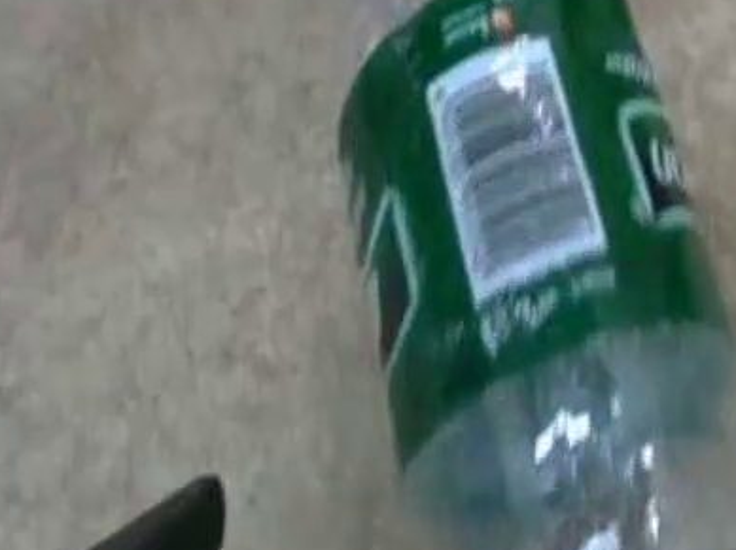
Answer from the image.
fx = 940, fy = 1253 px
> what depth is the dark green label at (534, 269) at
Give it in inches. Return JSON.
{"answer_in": 5.3}
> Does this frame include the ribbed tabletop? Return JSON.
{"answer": false}
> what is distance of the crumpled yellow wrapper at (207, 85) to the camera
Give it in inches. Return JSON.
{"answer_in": null}
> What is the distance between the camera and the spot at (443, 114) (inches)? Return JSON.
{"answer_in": 5.7}
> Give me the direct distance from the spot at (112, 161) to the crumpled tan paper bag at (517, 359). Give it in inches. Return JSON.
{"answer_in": null}
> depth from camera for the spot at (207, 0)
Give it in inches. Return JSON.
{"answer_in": 9.9}
